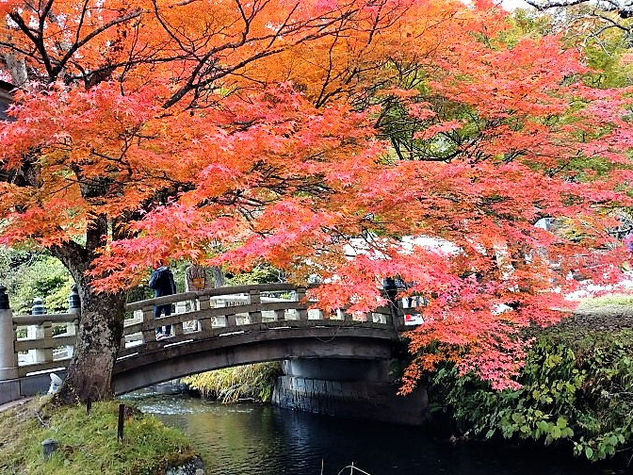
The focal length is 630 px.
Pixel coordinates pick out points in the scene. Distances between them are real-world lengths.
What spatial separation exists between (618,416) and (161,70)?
818cm

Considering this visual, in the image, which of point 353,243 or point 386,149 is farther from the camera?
point 386,149

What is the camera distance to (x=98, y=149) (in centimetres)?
648

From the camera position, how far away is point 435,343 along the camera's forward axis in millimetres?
12178

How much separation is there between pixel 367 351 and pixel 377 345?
0.90ft

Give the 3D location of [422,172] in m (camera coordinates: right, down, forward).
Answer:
(1.47, -0.89, 8.75)

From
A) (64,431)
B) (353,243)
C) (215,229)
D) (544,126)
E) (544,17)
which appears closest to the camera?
(215,229)

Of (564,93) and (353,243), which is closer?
(353,243)

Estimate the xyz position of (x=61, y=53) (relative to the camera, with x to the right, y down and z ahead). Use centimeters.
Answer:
(-322, -233, 802)

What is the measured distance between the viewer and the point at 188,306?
462 inches

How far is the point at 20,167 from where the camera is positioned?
263 inches

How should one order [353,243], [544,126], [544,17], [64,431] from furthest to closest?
[544,17] → [544,126] → [353,243] → [64,431]

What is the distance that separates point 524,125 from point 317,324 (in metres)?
5.30

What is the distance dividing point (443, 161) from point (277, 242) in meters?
5.01

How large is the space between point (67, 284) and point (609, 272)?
15.9 m

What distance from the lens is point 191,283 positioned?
15437 millimetres

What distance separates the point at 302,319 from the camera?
1234 cm

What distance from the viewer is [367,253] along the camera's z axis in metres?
9.39

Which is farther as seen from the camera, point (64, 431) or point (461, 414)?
point (461, 414)

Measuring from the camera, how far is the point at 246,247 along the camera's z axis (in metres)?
6.48

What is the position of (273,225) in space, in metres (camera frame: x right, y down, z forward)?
(-0.46, -0.13, 6.78)

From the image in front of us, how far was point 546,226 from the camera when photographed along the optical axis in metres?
21.7

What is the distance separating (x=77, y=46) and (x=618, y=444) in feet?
29.7
